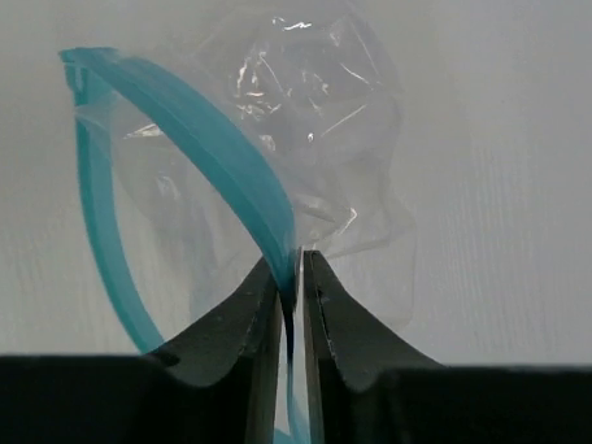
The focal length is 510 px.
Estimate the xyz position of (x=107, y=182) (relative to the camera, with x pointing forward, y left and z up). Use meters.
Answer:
(0.272, 0.101, 0.021)

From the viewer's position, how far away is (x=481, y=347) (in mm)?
308

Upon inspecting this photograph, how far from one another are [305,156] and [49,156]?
0.134 meters

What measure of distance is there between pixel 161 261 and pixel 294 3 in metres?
0.159

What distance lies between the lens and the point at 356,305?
10.2 cm

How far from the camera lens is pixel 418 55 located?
11.36 inches

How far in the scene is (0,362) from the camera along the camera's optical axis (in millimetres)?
35

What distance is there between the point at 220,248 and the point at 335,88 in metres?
0.111

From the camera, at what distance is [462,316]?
30.5cm

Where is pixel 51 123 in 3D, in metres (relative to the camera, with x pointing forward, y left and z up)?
(0.258, 0.125, 0.050)

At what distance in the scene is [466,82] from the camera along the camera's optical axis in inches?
11.61

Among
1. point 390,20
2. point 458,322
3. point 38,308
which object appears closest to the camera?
point 38,308

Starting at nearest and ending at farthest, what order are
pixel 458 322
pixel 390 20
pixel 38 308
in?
pixel 38 308, pixel 390 20, pixel 458 322

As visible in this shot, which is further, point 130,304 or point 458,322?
point 458,322

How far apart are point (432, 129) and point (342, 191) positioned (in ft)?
0.213

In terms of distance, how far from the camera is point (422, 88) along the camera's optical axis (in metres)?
0.290

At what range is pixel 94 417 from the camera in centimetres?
3.2

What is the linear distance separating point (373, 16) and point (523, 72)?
100 mm

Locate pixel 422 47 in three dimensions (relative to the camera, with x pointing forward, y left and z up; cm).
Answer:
(28.9, -7.4, 10.2)

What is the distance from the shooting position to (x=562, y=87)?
1.005ft

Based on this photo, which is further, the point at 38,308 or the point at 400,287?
the point at 400,287

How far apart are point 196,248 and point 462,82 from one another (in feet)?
0.595

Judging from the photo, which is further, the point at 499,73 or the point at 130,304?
the point at 499,73
